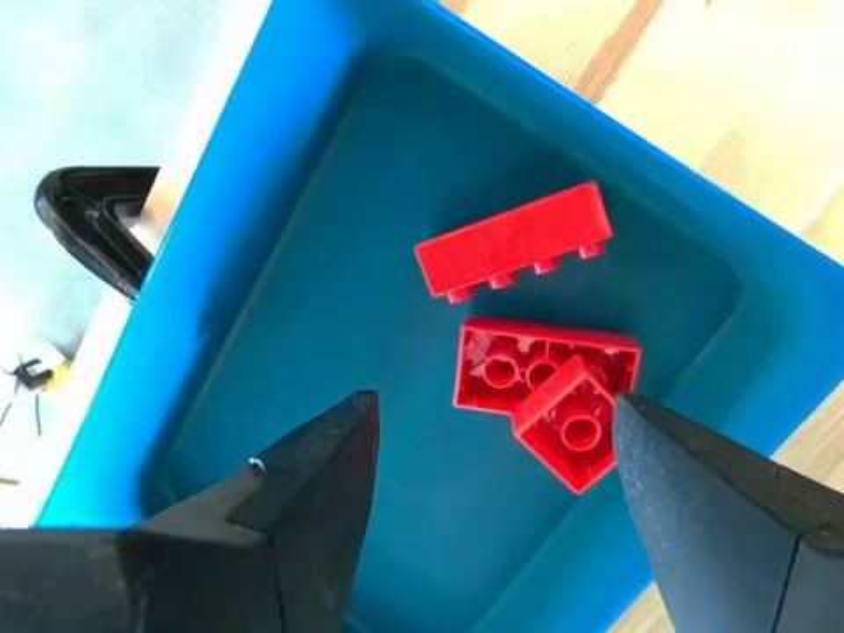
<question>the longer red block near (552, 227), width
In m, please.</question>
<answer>Approximately 0.019 meters.</answer>
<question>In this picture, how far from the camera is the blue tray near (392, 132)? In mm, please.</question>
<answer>Looks like 223 millimeters.</answer>
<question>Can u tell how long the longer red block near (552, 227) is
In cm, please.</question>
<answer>Roughly 6.5 centimeters.</answer>
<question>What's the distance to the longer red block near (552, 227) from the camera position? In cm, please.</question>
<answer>About 18.8 centimeters from the camera.</answer>
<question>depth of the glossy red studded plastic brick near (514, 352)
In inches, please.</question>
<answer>I'd say 8.3 inches.</answer>
